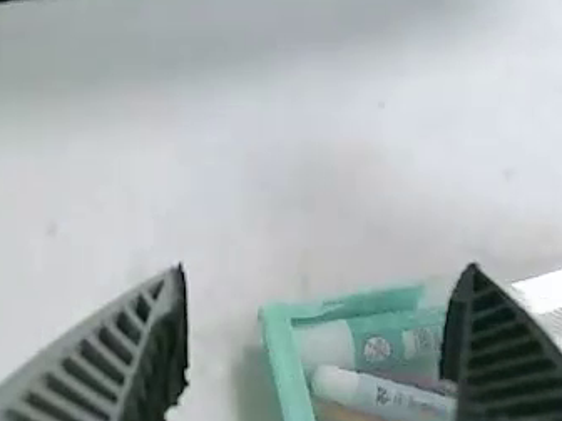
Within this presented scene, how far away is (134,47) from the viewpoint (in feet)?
1.363

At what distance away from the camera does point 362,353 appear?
28.0cm

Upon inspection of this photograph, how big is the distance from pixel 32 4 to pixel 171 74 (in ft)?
0.384

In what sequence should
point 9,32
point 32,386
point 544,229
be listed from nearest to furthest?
point 32,386 → point 544,229 → point 9,32

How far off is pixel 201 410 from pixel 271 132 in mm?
146

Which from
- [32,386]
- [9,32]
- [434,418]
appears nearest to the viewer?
[32,386]

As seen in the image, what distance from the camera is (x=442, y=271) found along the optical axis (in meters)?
0.312

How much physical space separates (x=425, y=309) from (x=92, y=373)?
0.667 ft

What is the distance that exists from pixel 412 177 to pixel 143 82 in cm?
15.0

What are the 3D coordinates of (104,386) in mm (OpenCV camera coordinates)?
(-23, 23, 100)

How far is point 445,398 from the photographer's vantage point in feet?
0.874

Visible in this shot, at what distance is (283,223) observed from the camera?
329mm

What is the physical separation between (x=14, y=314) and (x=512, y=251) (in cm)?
20.2

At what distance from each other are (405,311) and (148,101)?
0.177 meters

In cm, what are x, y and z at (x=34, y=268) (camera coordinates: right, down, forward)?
(-10.3, 2.4, 31.4)

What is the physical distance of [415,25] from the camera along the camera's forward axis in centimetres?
42.6

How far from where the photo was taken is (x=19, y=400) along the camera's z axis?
0.311 ft

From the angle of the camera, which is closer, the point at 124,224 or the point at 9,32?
the point at 124,224

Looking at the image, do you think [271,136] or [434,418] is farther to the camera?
[271,136]

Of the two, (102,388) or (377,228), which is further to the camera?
(377,228)

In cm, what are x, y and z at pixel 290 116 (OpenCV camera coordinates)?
(0.5, -4.7, 37.5)

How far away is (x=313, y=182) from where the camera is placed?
1.131 ft

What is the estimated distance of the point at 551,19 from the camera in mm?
430
